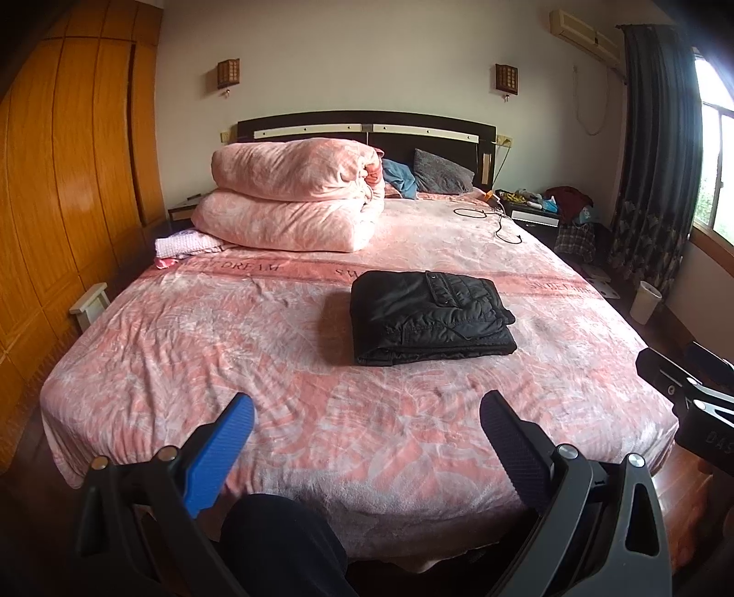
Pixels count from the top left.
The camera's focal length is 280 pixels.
Operator: which of the point at (x=418, y=530) and the point at (x=571, y=132) does the camera see from farther away
Robot: the point at (x=571, y=132)
Operator: which of the point at (x=190, y=212) and the point at (x=172, y=463) does the camera see from farther away
Robot: the point at (x=190, y=212)
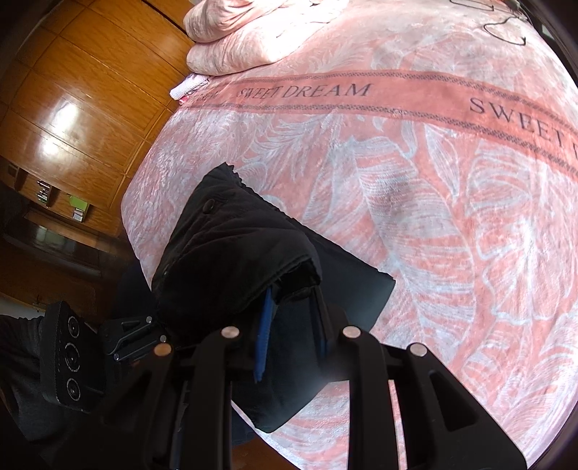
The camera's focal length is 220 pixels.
Operator: which of the point at (x=298, y=104) and the point at (x=250, y=59) does the camera see from farther away
Robot: the point at (x=250, y=59)
Operator: which of the point at (x=294, y=418) and the point at (x=238, y=341) does the camera see from farther away
Robot: the point at (x=294, y=418)
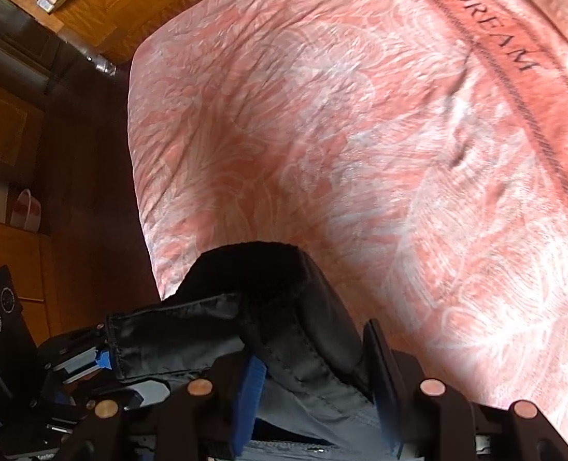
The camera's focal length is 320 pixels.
Operator: which of the point at (x=260, y=215) and the point at (x=147, y=393) does the camera see from farther away
Robot: the point at (x=260, y=215)
Operator: which of the point at (x=89, y=207) and the point at (x=70, y=144) does the camera see from farther away
Robot: the point at (x=70, y=144)
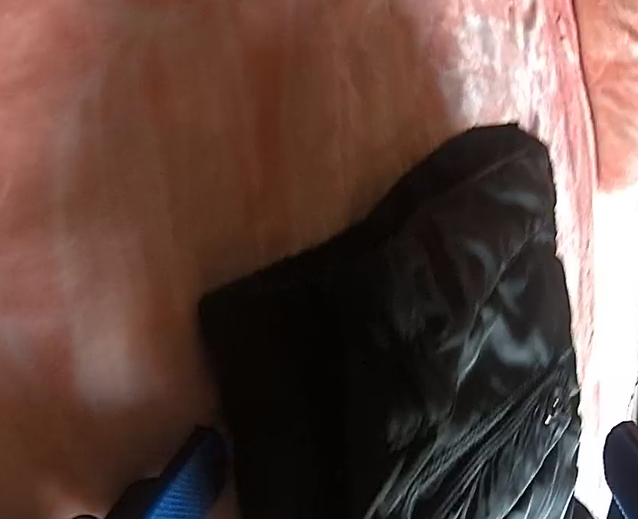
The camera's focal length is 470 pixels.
Operator: which of the point at (x=341, y=79) and the point at (x=80, y=211) does the camera see from farther away
Robot: the point at (x=341, y=79)
Operator: which of the point at (x=147, y=311) and the point at (x=494, y=218) does the camera see from farther away
Robot: the point at (x=494, y=218)
